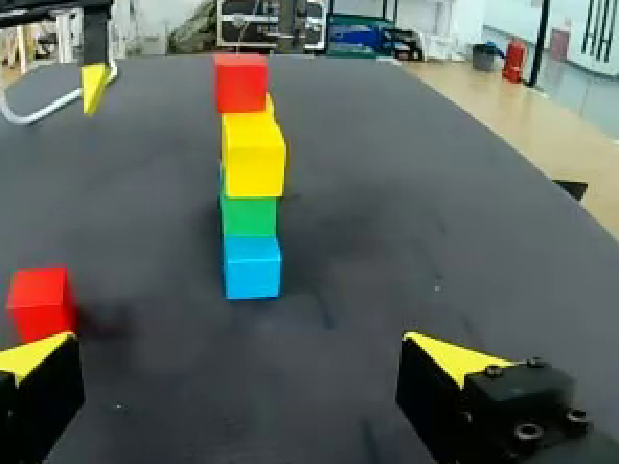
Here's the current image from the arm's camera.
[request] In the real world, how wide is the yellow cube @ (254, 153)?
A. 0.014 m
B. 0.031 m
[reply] B
